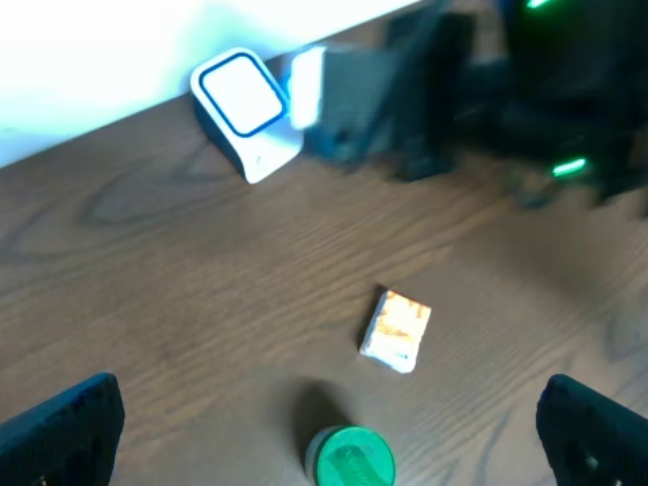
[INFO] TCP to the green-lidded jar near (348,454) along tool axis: 17.5 centimeters.
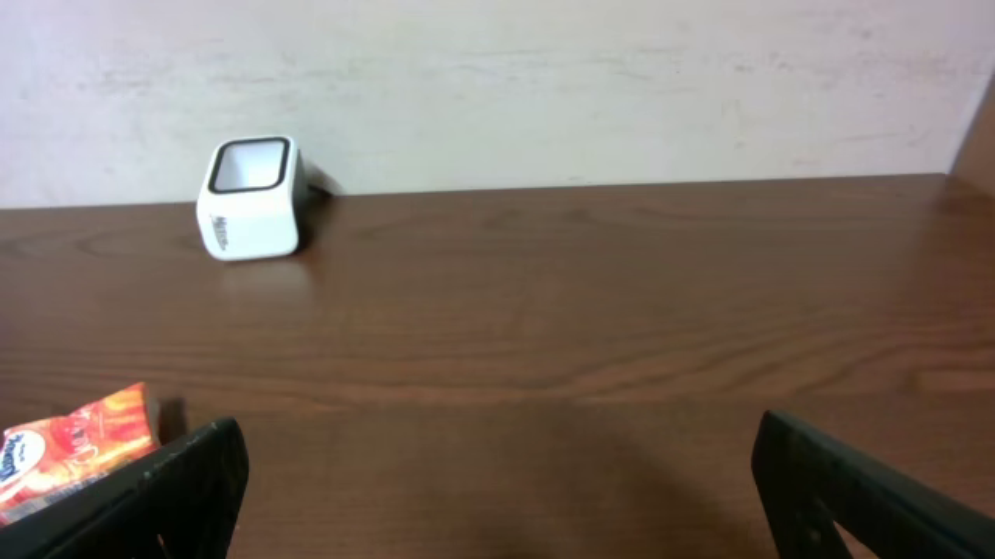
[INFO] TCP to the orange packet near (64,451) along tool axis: 13.1 centimeters.
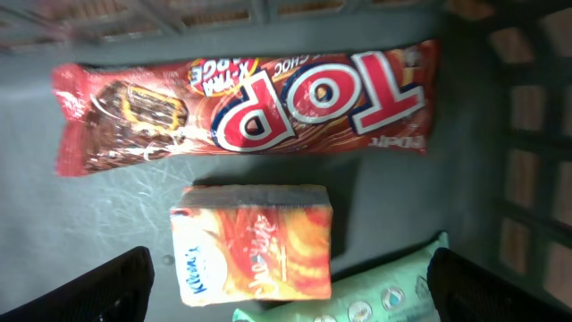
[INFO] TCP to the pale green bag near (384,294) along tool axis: 3.5 centimeters.
